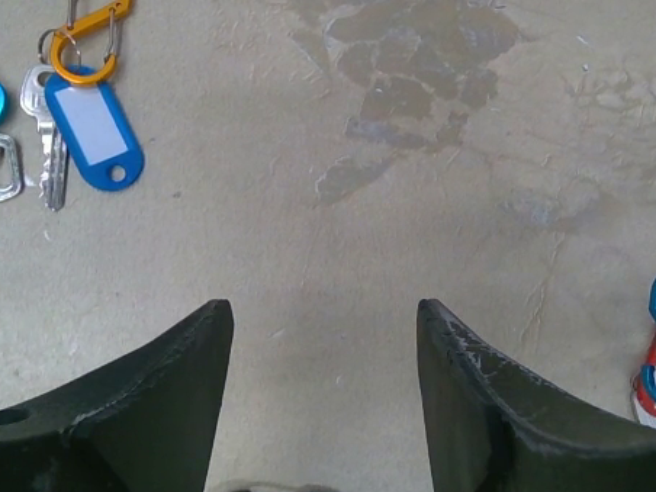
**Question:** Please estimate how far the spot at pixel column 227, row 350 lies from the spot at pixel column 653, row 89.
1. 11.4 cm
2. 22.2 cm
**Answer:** 2. 22.2 cm

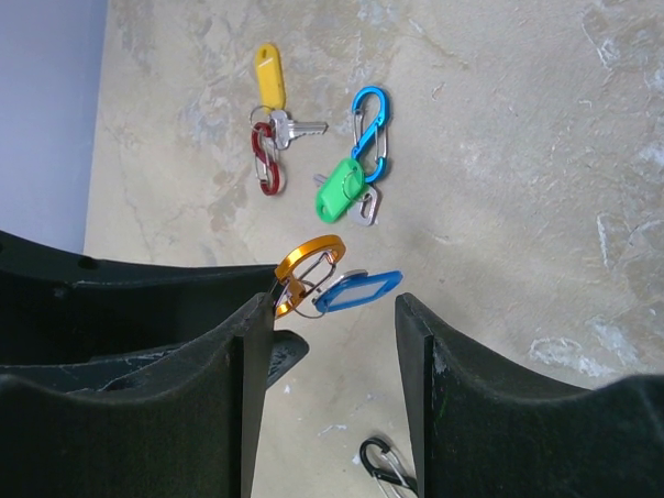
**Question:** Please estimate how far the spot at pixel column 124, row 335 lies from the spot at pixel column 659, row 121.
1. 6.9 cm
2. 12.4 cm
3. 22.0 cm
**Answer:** 3. 22.0 cm

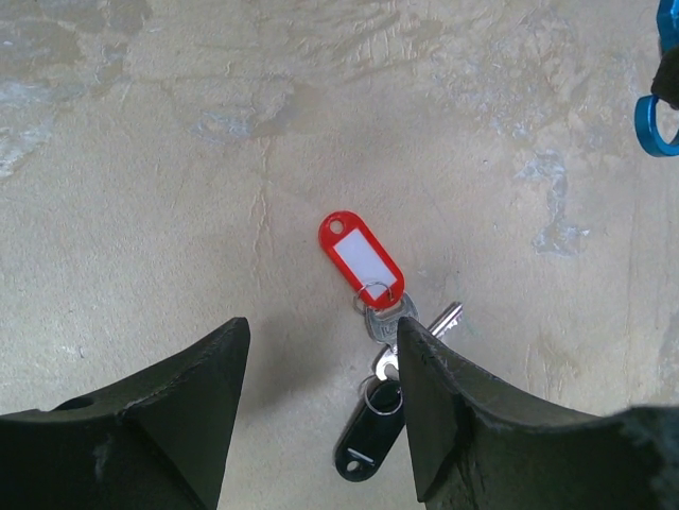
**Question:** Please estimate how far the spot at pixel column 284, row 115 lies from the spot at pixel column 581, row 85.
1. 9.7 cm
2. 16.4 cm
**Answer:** 2. 16.4 cm

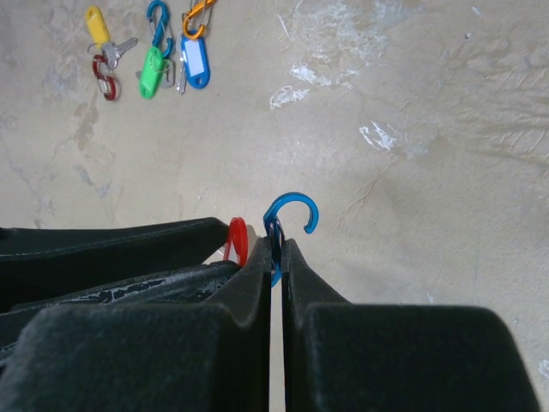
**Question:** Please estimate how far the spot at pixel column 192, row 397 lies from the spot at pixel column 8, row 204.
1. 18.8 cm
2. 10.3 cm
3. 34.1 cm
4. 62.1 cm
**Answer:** 4. 62.1 cm

